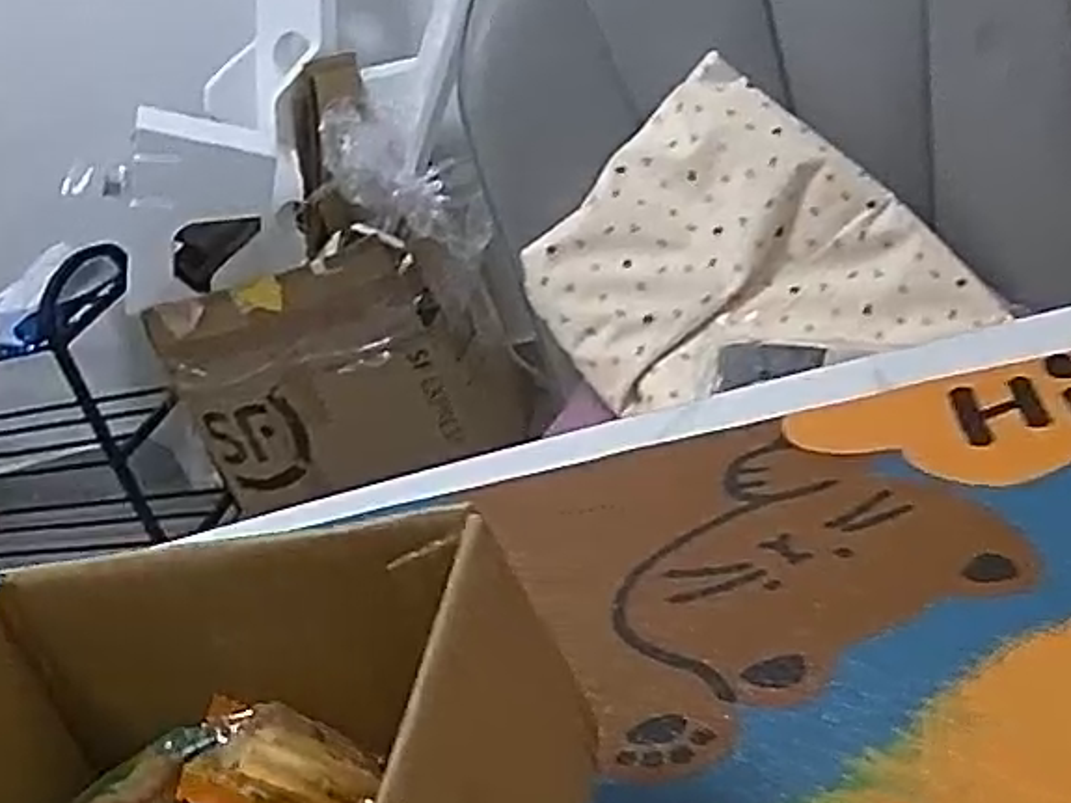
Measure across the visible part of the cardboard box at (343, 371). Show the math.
Actual size ≈ 41.7 cm
Endpoints: (192, 423), (470, 328)
Apparent size = √((470 − 192)² + (423 − 328)²) = 294 px
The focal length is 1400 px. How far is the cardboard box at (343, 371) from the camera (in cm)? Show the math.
Distance = focal length × actual size / apparent size = 1400 × 41.7 / 294 = 198.6 cm
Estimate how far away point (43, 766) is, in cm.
38.4
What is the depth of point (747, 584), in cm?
44.4
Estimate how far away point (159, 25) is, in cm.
191.3
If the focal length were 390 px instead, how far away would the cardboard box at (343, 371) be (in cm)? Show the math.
Distance = focal length × actual size / apparent size = 390 × 41.7 / 294 = 55.3 cm
